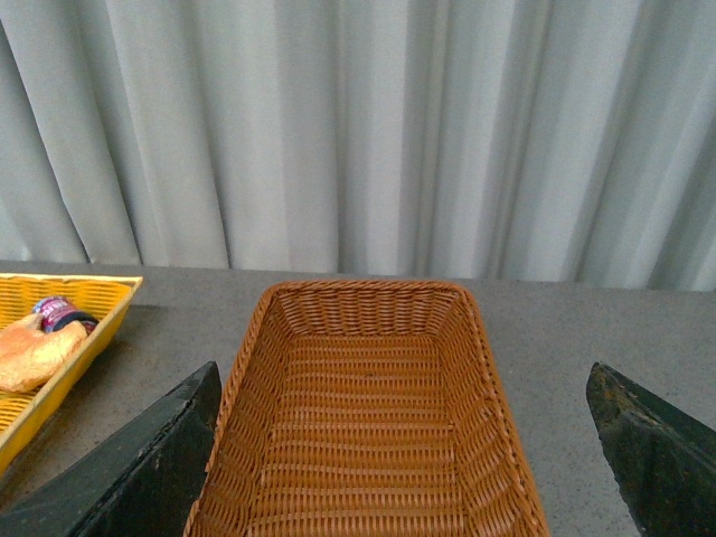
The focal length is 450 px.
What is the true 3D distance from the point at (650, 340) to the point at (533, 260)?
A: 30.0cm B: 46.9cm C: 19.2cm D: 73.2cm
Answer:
C
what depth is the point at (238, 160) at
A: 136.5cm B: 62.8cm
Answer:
B
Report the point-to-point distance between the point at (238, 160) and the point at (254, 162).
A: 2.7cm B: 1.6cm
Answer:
A
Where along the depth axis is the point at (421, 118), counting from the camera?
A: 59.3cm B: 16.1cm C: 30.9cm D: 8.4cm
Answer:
A
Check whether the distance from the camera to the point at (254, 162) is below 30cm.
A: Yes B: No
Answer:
B
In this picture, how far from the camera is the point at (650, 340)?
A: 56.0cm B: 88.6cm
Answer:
A
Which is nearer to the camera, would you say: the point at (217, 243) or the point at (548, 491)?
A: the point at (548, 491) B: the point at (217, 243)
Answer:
A
